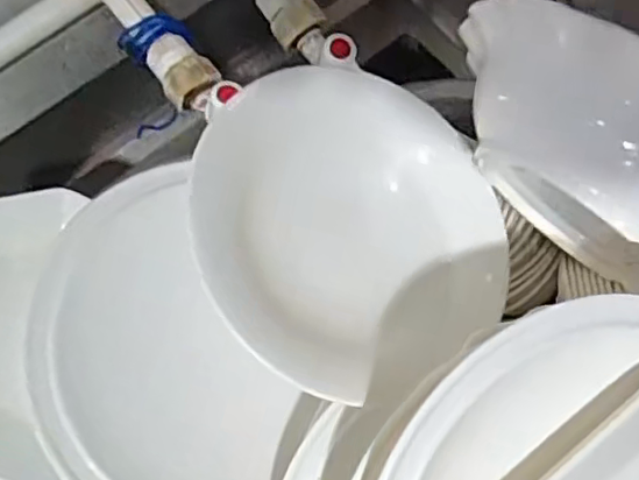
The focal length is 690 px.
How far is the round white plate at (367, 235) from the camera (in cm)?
47.9
